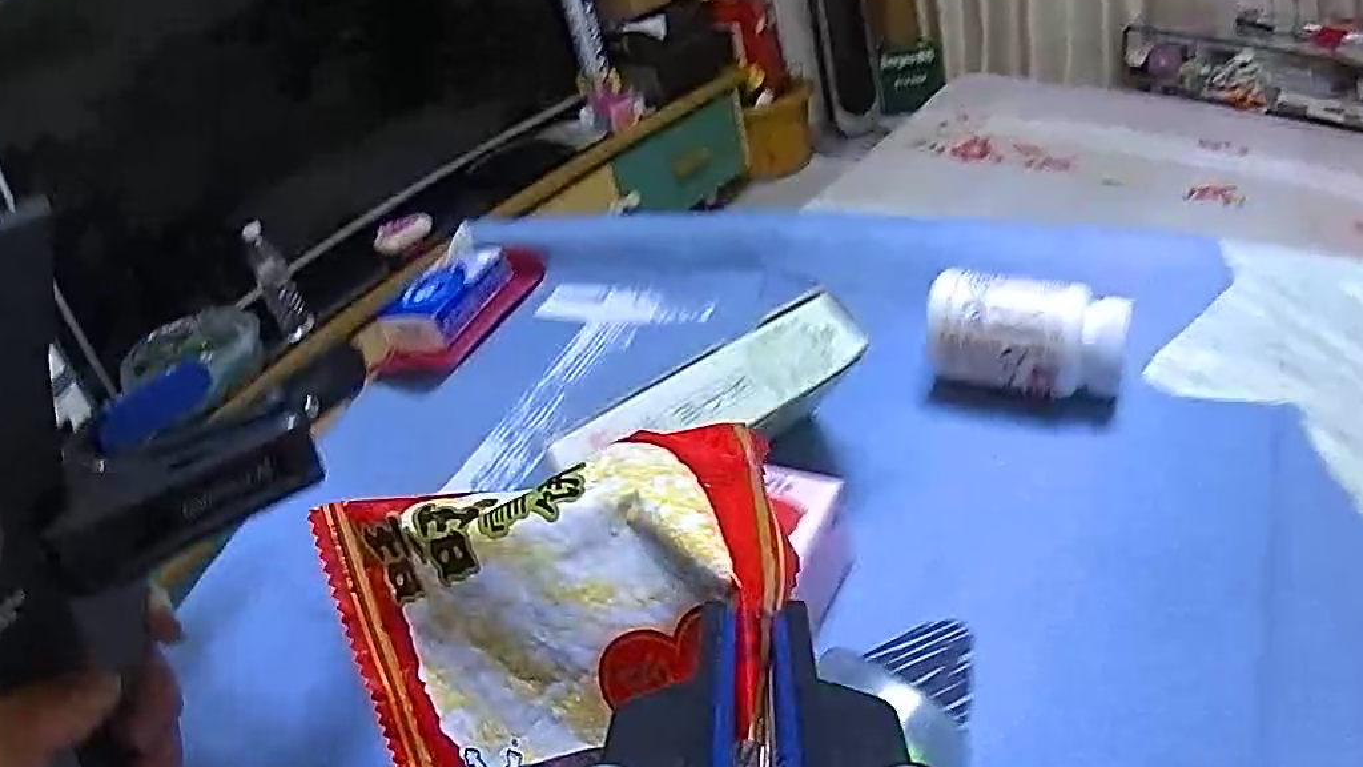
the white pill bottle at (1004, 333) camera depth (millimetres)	323
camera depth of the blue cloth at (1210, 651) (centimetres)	23
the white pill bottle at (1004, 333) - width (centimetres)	5
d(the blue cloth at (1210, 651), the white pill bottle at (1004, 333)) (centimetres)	15
